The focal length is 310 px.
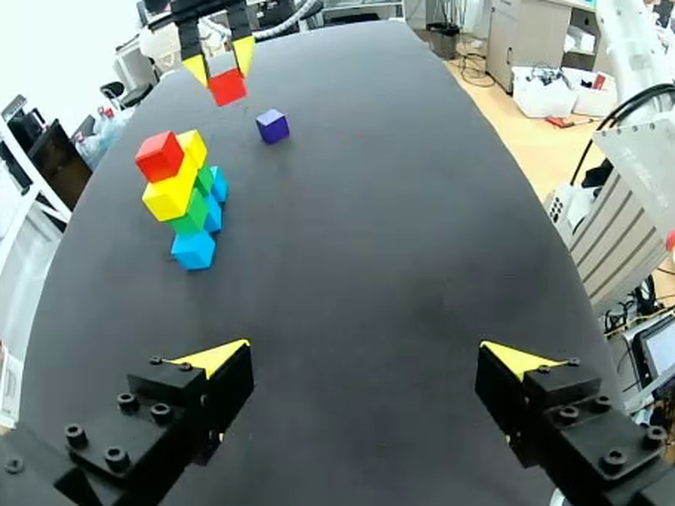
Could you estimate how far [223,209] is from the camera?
0.333 m

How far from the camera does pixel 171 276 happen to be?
0.966 feet

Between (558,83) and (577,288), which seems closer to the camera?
(577,288)

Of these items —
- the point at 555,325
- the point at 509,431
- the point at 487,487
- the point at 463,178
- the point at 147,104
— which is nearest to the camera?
the point at 509,431

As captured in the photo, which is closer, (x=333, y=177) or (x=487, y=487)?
(x=487, y=487)

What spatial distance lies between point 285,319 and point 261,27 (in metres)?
2.561

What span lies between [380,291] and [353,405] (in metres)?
0.093

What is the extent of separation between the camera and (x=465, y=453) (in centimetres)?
16.8

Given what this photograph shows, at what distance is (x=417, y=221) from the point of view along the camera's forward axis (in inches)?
11.06

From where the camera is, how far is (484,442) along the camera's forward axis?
0.168 meters

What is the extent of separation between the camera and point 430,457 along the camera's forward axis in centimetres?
17.2

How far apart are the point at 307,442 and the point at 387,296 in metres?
0.130

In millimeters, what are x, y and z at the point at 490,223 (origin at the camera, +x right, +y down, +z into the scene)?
(142, -26, 265)

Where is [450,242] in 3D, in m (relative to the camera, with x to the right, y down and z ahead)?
(0.099, -0.008, 0.262)

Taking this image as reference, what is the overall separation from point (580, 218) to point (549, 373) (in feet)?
2.687

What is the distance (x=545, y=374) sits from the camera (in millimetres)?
67

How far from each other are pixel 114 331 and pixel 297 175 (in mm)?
272

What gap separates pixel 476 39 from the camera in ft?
6.395

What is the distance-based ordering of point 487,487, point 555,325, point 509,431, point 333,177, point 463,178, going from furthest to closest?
point 333,177 → point 463,178 → point 555,325 → point 487,487 → point 509,431

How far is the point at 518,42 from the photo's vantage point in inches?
52.32

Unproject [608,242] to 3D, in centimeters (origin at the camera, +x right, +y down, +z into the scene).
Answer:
(51.2, -1.0, 42.8)

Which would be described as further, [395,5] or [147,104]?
[395,5]

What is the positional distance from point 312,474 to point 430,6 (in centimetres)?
314.1
